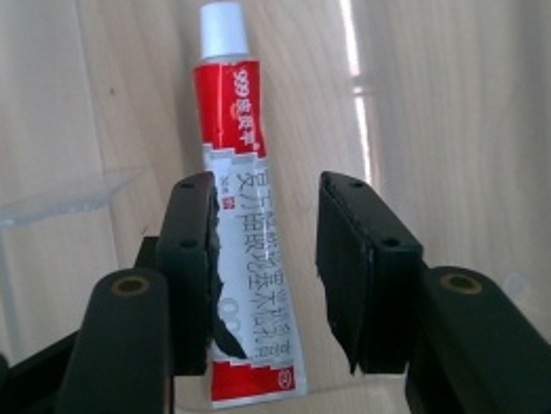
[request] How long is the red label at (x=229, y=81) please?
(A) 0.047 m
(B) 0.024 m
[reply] B
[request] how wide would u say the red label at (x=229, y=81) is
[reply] 0.017 m
